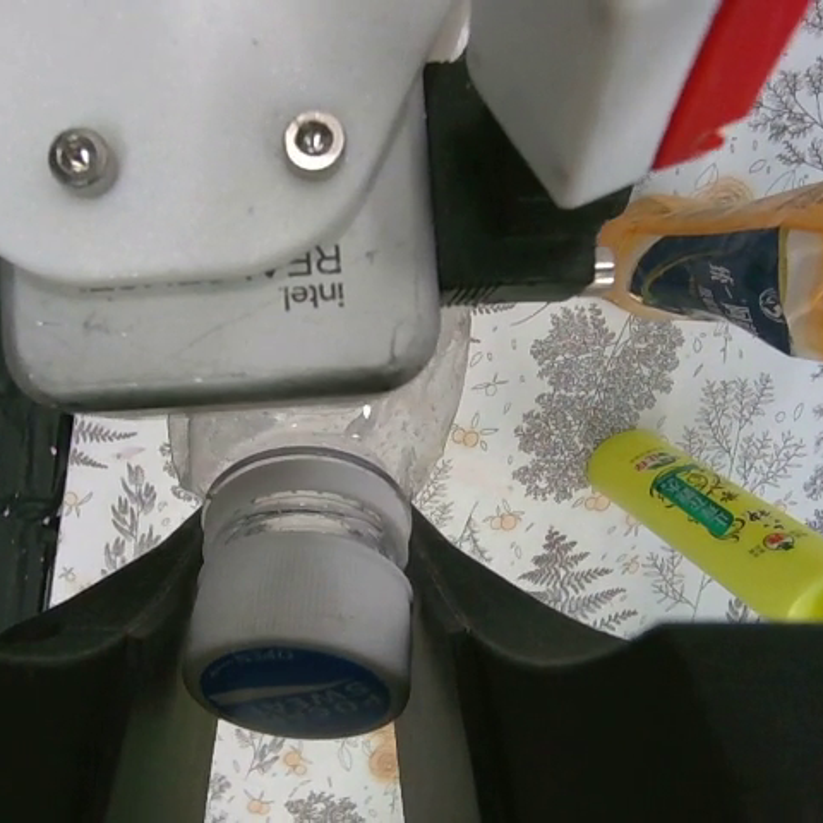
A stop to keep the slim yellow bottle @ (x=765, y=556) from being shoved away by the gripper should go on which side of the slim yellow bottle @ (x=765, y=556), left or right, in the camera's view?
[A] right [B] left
[A] right
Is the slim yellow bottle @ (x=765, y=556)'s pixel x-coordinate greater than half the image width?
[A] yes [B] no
[A] yes
